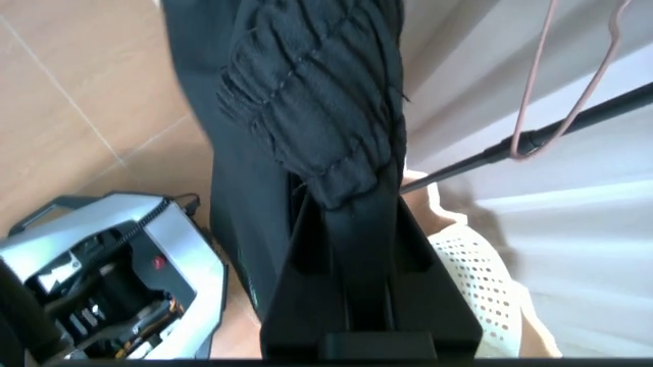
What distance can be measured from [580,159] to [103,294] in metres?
1.173

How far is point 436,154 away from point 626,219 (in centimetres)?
57.0

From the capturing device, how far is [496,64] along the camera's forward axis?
0.771 meters

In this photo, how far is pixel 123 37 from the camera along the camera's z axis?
1.213m

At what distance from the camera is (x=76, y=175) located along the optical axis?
3.524 ft

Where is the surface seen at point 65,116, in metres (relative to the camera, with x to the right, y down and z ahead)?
(-0.888, -0.234, 1.097)

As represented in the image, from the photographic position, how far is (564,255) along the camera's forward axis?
0.985 meters

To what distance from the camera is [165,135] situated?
118.9 centimetres

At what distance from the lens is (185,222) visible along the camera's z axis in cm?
87.7

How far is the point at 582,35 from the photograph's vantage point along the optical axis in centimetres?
58.5

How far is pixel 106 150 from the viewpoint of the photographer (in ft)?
3.668

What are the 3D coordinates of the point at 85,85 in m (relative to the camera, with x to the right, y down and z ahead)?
(-0.857, -0.358, 1.147)

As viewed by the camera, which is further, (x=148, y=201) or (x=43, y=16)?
(x=43, y=16)

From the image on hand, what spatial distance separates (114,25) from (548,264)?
177.4 cm

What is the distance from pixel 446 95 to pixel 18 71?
4.604 feet

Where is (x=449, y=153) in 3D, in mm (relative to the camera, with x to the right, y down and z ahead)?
(433, -110, 1136)

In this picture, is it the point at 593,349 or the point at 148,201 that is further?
the point at 593,349

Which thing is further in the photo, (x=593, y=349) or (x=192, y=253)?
(x=593, y=349)

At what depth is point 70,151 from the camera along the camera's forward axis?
1.082 metres

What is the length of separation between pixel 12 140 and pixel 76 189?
0.808 feet

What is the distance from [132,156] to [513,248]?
1.411 metres
